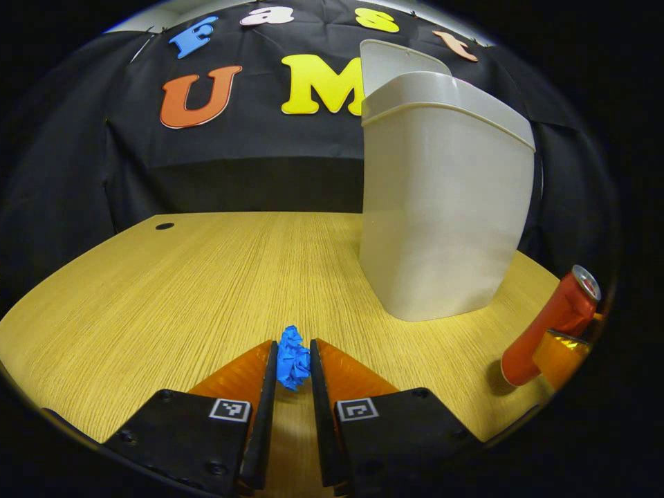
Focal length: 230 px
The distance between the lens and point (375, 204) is 26.0 cm.
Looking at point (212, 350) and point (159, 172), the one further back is point (159, 172).
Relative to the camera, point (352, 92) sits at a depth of 51.8 cm.
